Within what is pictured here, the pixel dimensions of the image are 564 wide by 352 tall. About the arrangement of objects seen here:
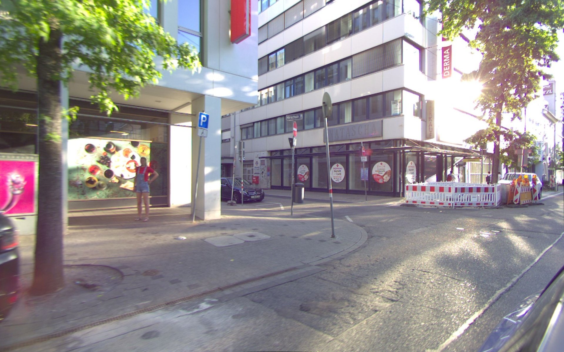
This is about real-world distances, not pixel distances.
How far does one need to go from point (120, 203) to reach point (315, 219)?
7223mm

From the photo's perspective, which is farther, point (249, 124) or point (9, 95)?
point (249, 124)

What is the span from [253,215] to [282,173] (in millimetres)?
17080

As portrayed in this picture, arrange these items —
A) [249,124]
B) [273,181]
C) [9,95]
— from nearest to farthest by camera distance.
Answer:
[9,95], [273,181], [249,124]

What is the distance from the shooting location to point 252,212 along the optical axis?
10.9 meters

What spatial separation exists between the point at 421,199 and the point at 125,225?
1326 centimetres

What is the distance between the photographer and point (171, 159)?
39.0 feet

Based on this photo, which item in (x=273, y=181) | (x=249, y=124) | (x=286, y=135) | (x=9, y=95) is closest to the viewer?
(x=9, y=95)

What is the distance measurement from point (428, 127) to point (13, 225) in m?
21.4

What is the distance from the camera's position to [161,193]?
11804 mm

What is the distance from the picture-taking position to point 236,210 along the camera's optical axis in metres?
11.7

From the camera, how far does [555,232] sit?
24.8 feet

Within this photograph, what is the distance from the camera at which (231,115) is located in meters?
33.8

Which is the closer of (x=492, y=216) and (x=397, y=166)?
(x=492, y=216)

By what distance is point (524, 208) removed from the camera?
12930 millimetres

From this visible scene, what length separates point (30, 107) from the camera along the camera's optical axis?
689 cm

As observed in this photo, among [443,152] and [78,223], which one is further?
[443,152]

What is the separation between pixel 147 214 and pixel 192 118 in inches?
130

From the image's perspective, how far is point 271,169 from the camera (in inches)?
1126

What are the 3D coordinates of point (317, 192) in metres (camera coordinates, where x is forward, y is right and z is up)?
(22.47, 3.00, -1.50)

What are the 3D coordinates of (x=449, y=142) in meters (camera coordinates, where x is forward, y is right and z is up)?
(22.02, 12.92, 2.22)

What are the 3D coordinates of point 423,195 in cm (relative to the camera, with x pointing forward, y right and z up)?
(1585, 788, -120)

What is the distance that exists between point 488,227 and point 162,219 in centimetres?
948
